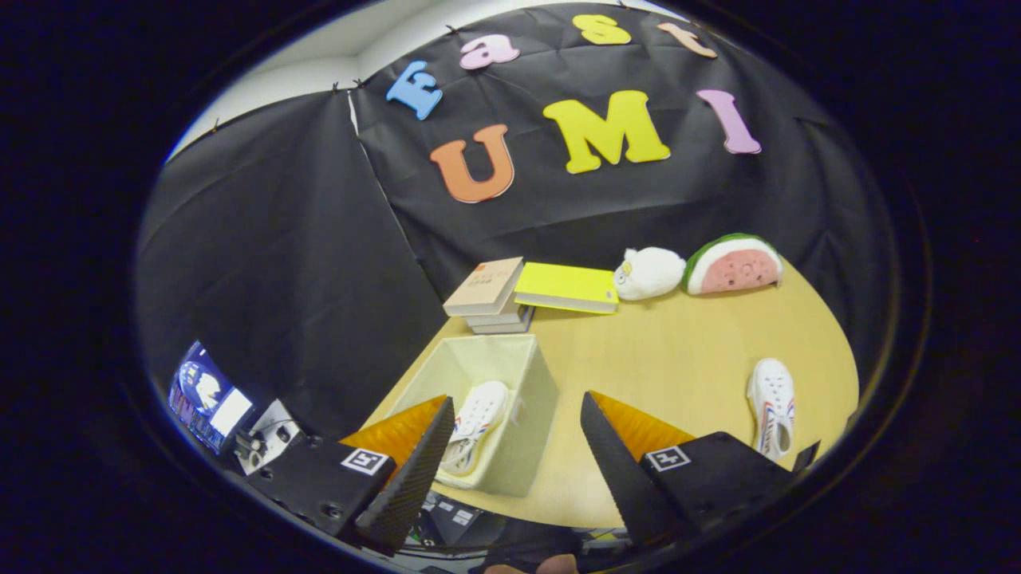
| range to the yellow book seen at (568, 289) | 65.5 cm |
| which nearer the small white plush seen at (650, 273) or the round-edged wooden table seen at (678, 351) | the round-edged wooden table |
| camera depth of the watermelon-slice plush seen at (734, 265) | 44.5 cm |
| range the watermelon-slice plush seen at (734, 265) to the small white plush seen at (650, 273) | 23.1 cm |
